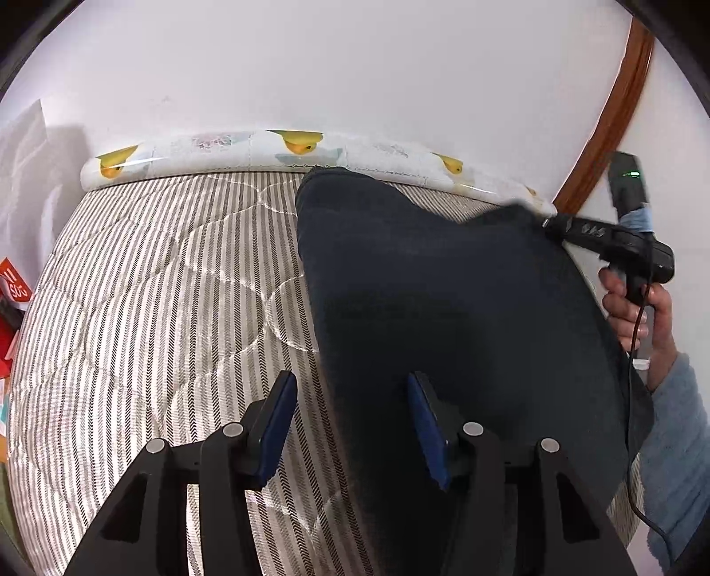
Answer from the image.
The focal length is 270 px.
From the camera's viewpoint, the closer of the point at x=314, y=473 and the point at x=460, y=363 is the point at x=314, y=473.
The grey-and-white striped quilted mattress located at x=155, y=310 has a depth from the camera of 15.9 centimeters.
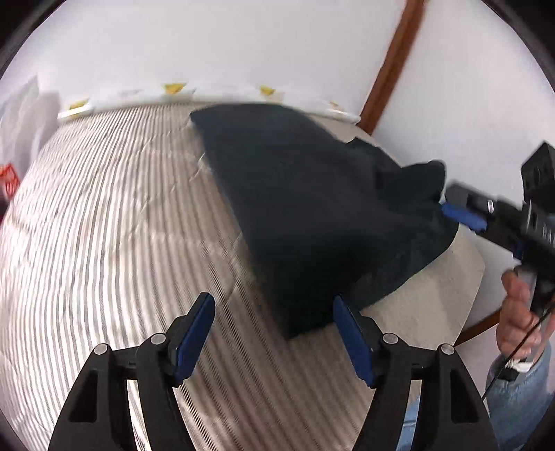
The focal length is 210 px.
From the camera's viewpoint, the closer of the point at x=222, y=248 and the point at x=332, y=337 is the point at x=332, y=337.
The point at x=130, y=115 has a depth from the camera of 31.3 centimeters.
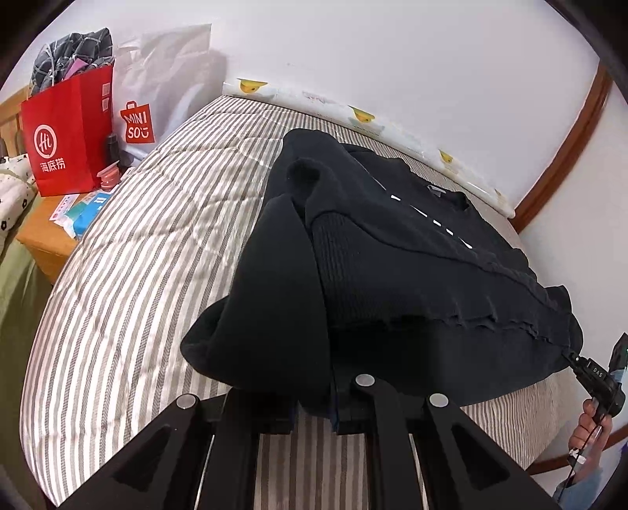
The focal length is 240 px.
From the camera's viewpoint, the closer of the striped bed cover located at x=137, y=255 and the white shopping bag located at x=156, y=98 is the striped bed cover.
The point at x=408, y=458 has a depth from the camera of 4.5 centimeters.
